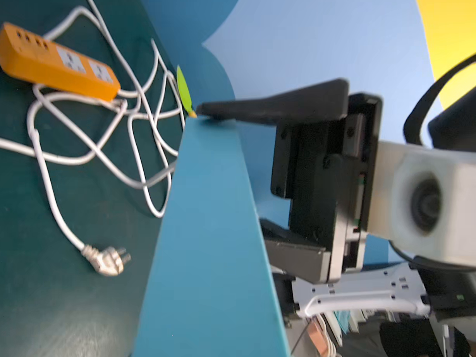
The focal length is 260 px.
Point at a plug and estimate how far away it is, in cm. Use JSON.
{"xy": [109, 260], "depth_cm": 34.1}
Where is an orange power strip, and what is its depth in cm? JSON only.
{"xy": [34, 59], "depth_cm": 29.7}
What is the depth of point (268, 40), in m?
0.59
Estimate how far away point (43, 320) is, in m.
0.28
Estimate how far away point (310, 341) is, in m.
0.07
